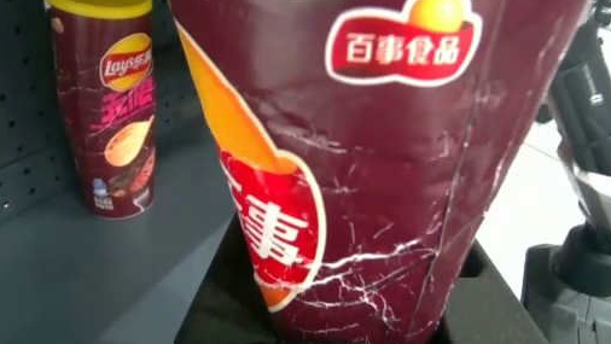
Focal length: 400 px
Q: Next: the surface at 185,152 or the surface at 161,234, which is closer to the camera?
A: the surface at 161,234
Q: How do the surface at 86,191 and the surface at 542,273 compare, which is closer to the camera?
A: the surface at 86,191
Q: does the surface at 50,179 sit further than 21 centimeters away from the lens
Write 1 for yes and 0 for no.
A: 1
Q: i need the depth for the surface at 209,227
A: 40.4 centimeters
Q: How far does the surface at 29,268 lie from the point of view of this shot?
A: 32.4 centimeters
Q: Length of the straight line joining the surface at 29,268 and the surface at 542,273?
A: 51.5 centimeters
